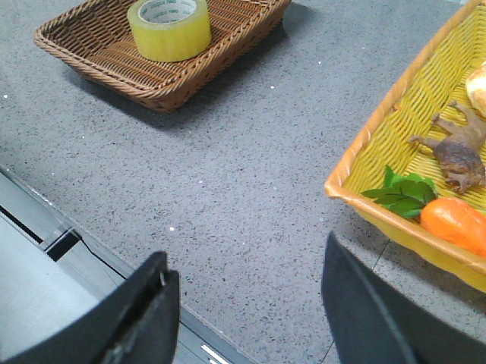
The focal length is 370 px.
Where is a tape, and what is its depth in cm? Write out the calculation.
Pixel: (169, 26)
Endpoints: (131, 31), (210, 31)
Span in the image = 210 - 131 = 79 px
Actual span ≈ 10.7 cm
Distance from the camera = focal length · actual span / span in the image = 370 · 10.7 / 79 = 50.1 cm
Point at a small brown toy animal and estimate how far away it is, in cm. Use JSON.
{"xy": [456, 152], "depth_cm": 35.6}
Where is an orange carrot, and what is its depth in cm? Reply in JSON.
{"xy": [456, 224], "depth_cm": 29.7}
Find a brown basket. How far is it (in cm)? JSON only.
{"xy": [152, 76], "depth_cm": 51.1}
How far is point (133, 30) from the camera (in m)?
0.51
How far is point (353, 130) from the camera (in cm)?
44.0
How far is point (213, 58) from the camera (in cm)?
44.0
